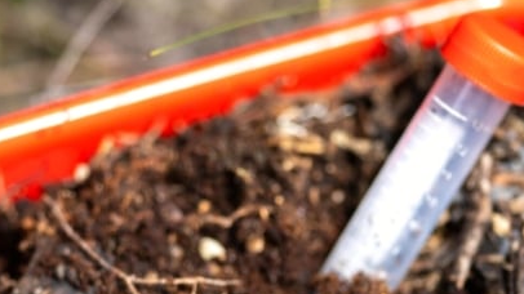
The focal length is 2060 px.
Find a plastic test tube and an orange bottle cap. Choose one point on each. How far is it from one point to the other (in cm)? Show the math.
Plastic test tube: pixel (438, 147), depth ≈ 44.4 cm
Orange bottle cap: pixel (496, 57), depth ≈ 42.9 cm
Gap across the image ≈ 2.1 cm
Depth gap = 44.4 - 42.9 = 1.5 cm
Total distance = √(gap across the image² + depth gap²) = √(2.1² + 1.5²) = 2.6 cm
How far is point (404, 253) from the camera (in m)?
0.446
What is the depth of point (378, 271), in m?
0.445
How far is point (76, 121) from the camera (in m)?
0.450
